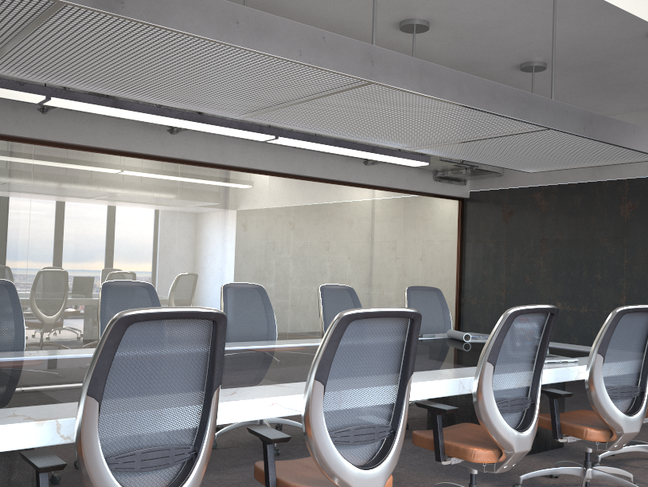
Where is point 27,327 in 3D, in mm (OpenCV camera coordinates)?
(-2855, 812, 6820)

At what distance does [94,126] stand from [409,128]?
3.60 metres

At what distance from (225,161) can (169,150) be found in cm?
69

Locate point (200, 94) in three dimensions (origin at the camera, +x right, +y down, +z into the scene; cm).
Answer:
(-74, -89, 424)

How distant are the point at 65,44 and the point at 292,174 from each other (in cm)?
545

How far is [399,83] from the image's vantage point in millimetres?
3848

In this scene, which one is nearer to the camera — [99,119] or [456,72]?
[456,72]

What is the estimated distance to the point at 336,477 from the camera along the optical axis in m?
2.63

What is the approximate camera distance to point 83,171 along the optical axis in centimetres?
716

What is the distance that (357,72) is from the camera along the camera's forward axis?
12.0 feet

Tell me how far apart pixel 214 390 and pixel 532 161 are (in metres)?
4.61

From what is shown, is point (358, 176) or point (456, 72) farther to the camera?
point (358, 176)

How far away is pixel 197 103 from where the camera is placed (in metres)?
4.47

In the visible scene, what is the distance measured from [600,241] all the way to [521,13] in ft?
14.1

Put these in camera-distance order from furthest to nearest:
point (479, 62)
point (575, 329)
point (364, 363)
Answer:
point (575, 329), point (479, 62), point (364, 363)

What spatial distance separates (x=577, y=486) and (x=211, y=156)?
17.0ft

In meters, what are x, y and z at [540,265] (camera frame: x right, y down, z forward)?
(2.95, 0.30, 9.58)

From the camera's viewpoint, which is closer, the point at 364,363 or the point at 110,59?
the point at 364,363

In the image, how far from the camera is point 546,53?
650cm

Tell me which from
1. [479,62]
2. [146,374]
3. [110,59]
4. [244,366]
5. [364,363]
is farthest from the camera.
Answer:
[479,62]

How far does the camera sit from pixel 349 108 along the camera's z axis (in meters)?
4.47

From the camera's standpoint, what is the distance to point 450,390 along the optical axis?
12.0 ft

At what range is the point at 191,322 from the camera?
2315mm
